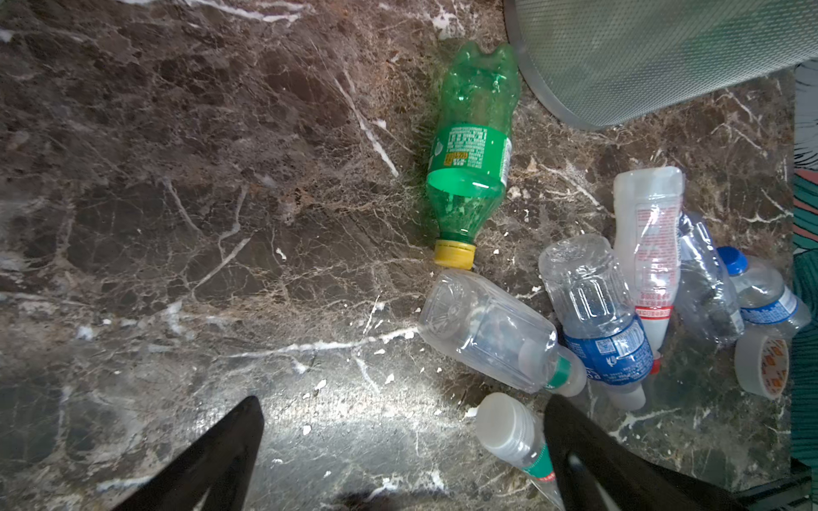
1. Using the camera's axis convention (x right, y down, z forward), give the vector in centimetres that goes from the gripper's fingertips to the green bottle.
(4.9, -10.6, 10.5)
